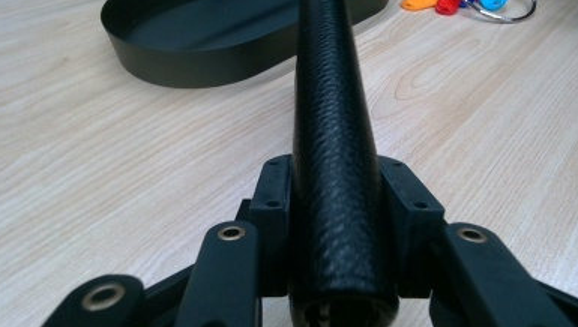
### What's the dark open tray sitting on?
It's sitting on a light wood-grain tabletop.

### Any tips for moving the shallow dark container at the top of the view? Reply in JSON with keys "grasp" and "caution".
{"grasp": "pinch one side wall from above", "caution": "keep it level and avoid squeezing hard enough to bend the wall"}

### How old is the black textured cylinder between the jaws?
I can't tell its age from the photo.

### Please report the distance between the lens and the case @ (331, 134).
9.2 cm

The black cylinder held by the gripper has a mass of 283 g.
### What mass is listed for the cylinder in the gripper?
The listed mass is 283 g.

